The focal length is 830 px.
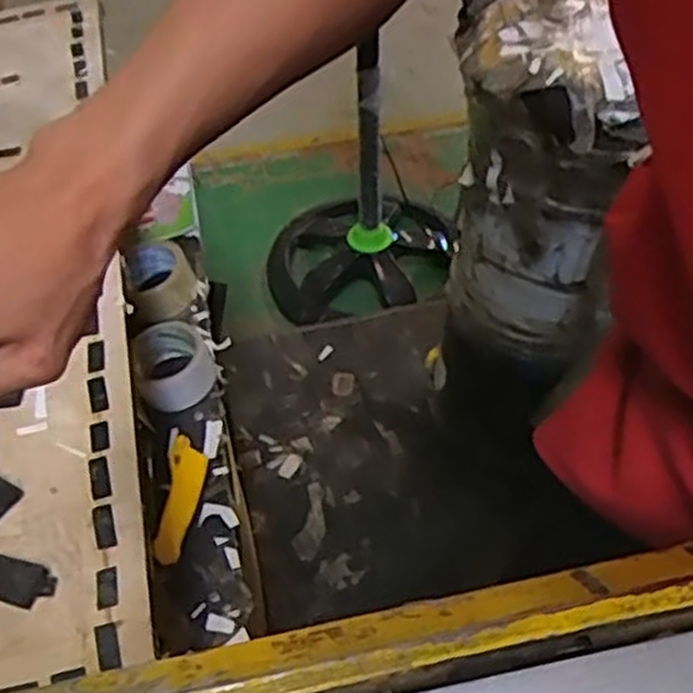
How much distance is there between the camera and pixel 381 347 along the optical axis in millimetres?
1729

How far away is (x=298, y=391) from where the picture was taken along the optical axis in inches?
65.18

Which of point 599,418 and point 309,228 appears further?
point 309,228

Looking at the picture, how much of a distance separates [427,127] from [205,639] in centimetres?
202.6

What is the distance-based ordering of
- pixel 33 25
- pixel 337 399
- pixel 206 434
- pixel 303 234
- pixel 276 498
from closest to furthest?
1. pixel 206 434
2. pixel 33 25
3. pixel 276 498
4. pixel 337 399
5. pixel 303 234

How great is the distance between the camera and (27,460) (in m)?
0.696

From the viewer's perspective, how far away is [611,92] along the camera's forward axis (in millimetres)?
878

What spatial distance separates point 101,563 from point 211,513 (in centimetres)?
24.8

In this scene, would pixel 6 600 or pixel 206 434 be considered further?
pixel 206 434

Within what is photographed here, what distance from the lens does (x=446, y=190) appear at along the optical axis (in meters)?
2.227

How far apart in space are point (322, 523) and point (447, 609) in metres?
1.114

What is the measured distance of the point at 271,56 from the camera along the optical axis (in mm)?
370

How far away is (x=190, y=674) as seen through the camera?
1.091 ft

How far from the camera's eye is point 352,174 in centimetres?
243.0

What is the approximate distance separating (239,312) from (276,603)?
0.864m

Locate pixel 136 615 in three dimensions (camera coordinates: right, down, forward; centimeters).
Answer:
(-15.7, 20.2, 60.6)

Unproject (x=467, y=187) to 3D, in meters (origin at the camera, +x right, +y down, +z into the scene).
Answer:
(0.160, -0.211, 1.124)

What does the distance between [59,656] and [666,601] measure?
44.2 cm

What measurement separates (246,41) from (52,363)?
6.33 inches

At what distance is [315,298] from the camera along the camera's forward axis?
1996mm

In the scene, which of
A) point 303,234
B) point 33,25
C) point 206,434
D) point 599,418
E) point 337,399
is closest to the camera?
point 599,418

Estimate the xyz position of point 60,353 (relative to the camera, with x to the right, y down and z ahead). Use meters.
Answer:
(-0.121, 0.003, 0.346)

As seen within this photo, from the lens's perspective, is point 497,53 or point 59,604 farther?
point 497,53
